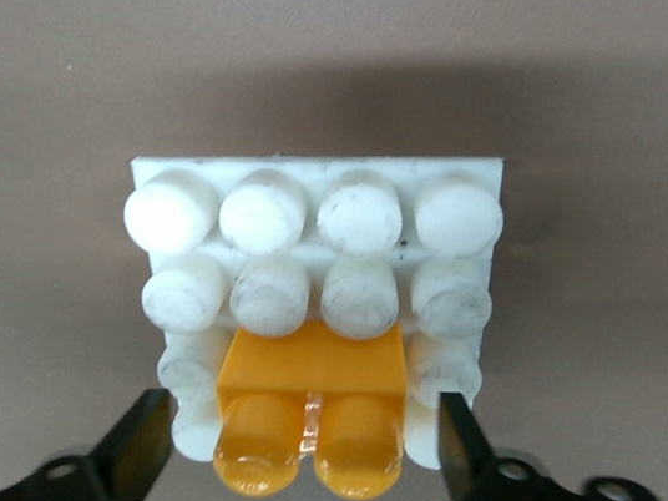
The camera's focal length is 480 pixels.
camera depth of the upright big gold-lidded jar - no upright big gold-lidded jar visible
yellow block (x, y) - (312, 381)
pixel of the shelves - not in view
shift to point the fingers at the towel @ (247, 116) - no towel visible
